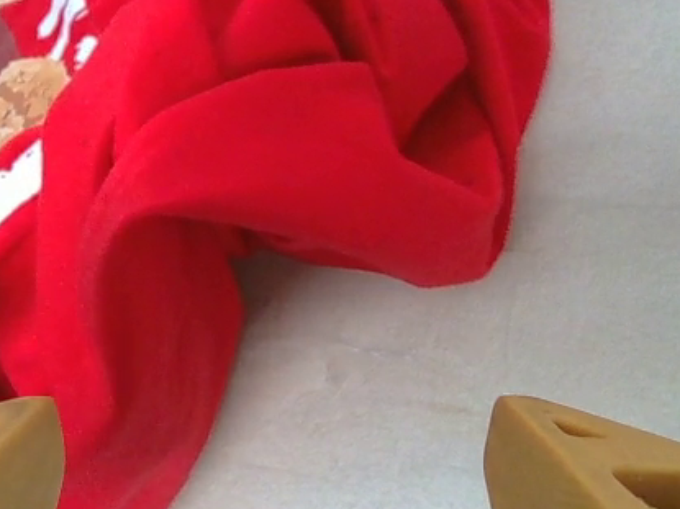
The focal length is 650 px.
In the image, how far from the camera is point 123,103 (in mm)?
107

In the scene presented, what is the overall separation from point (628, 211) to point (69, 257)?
0.132m

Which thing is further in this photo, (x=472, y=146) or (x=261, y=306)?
(x=261, y=306)

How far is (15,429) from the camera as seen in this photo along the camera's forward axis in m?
0.078

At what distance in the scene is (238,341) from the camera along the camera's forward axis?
0.205 m

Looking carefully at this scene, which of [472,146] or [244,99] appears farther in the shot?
[472,146]

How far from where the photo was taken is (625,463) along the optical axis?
3.06 inches

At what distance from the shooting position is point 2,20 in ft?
0.756

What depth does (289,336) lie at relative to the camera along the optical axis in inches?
7.83

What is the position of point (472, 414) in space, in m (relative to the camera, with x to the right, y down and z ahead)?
(0.034, 0.041, 0.177)

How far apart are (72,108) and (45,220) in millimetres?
23

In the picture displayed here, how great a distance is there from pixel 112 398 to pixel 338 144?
0.066m

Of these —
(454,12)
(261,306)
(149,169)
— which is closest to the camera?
(149,169)

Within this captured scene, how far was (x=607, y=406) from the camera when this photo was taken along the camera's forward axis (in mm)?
166

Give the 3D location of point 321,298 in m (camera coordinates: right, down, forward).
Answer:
(-0.006, 0.013, 0.196)

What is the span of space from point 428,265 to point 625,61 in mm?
78

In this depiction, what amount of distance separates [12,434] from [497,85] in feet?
0.439

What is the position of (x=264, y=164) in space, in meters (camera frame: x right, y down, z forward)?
(-0.013, -0.015, 0.108)

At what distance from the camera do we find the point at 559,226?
172mm

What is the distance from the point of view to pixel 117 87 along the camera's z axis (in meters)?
0.111

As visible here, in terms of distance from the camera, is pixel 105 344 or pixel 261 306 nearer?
pixel 105 344

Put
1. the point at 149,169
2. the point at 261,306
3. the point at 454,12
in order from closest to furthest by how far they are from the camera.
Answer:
the point at 149,169 < the point at 454,12 < the point at 261,306
